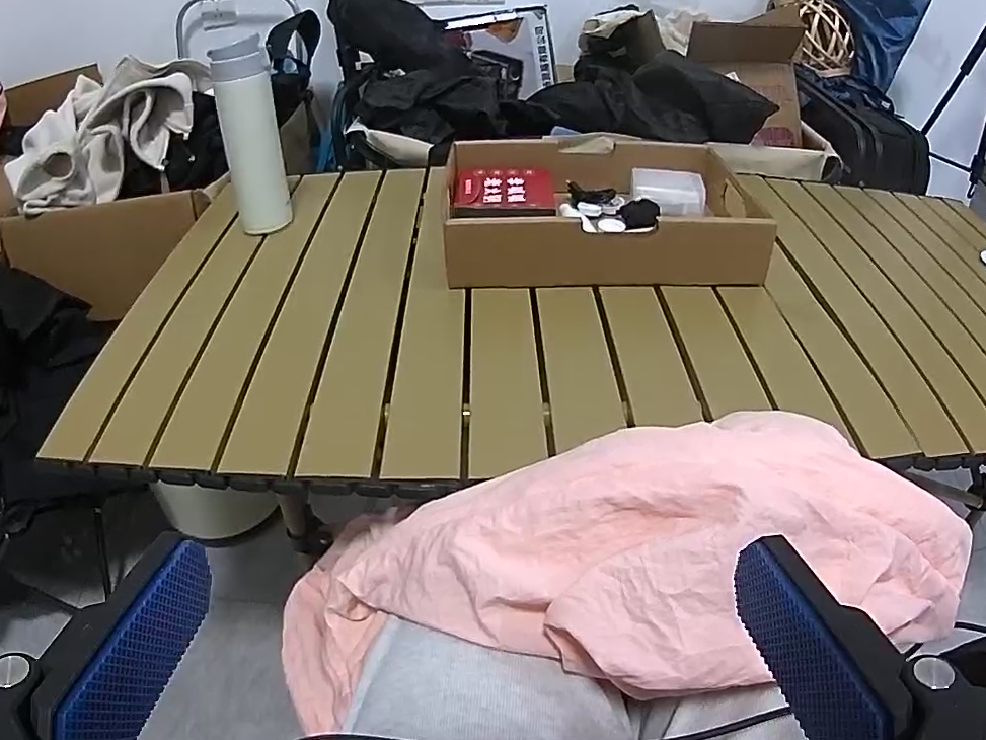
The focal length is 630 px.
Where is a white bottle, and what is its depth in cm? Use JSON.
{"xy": [252, 140], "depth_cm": 61.2}
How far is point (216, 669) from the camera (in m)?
0.745
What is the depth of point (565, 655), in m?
0.282
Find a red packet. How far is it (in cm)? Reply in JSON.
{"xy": [503, 191], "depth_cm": 65.6}
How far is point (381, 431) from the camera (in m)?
0.441
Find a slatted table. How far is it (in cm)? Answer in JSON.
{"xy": [354, 343], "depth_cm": 51.4}
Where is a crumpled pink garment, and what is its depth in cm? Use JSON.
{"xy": [668, 535], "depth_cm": 26.9}
